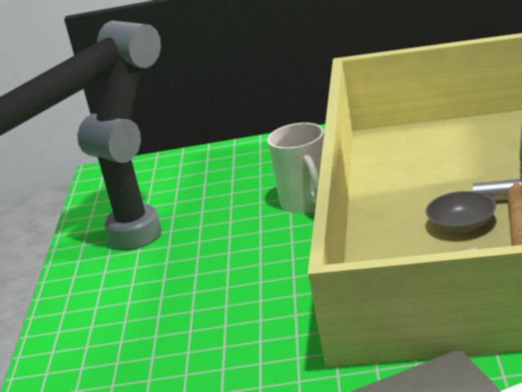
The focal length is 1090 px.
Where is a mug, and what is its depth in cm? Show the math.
Pixel: (297, 165)
Edges: (287, 211), (297, 123)
Size in pixels = √((297 − 287)² + (211 − 123)²) = 89 px
True size ≈ 12.3 cm
Distance from the camera = focal length × true size / size in pixels = 1090 × 12.3 / 89 = 150.6 cm
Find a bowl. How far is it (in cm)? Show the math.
Pixel: (461, 211)
Edges: (426, 211), (493, 211)
Size in pixels = 493 − 426 = 67 px
True size ≈ 8.4 cm
Distance from the camera = focal length × true size / size in pixels = 1090 × 8.4 / 67 = 136.7 cm
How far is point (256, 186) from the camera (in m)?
1.585
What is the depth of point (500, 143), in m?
1.558
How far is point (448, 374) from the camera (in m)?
1.109
